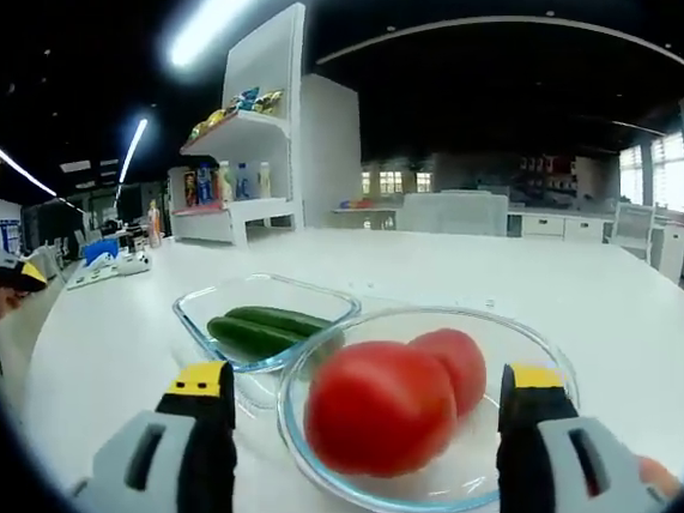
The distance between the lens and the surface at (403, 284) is 43.2 centimetres.
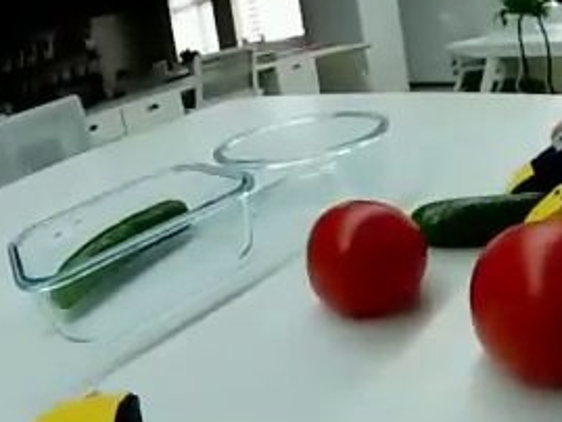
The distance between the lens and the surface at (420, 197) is 38.0 centimetres.
